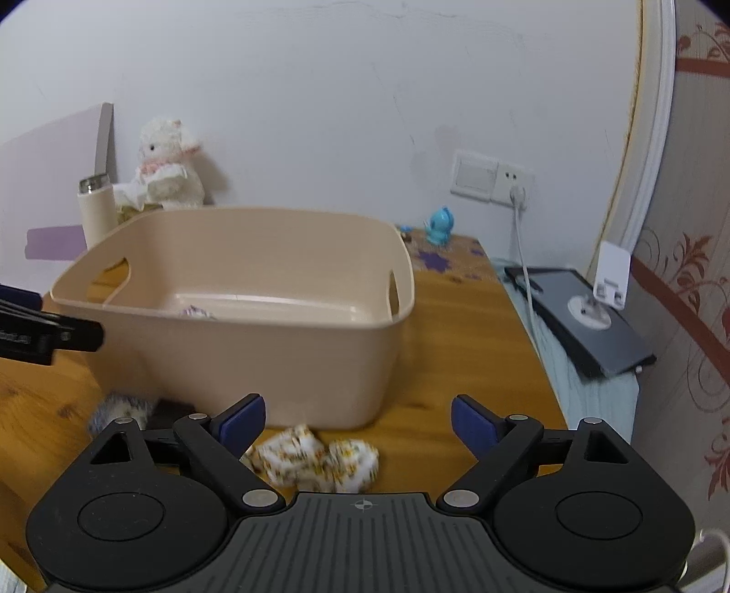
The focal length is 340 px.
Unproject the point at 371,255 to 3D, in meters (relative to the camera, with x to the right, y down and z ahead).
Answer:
(0.010, -0.068, 0.355)

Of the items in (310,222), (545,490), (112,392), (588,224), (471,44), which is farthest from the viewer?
(588,224)

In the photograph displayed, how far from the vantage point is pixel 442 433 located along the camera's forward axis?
272mm

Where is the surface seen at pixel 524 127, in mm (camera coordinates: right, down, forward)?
(315, -373, 529)

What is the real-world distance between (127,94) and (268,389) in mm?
766

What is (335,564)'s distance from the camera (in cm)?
4.2

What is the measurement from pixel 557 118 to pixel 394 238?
1.686 ft

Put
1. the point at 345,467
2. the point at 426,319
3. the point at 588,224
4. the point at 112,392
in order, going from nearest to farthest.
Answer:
the point at 345,467 → the point at 112,392 → the point at 426,319 → the point at 588,224

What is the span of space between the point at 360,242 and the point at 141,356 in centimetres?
24.0

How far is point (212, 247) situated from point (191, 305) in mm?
76

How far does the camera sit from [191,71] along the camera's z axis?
0.485 m

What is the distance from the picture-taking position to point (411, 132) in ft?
1.845

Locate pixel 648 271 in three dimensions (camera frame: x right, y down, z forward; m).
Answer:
(0.612, -0.105, 0.533)

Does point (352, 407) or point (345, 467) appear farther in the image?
point (352, 407)

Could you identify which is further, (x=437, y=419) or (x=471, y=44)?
(x=471, y=44)

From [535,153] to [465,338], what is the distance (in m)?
0.450

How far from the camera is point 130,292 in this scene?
311mm

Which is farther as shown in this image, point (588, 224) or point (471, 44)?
point (588, 224)

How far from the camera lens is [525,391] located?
1.050 feet

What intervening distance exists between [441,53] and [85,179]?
63.4 cm

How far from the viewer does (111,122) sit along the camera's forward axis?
1.737 feet

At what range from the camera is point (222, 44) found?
455 millimetres

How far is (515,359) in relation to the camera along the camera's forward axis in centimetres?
36.1
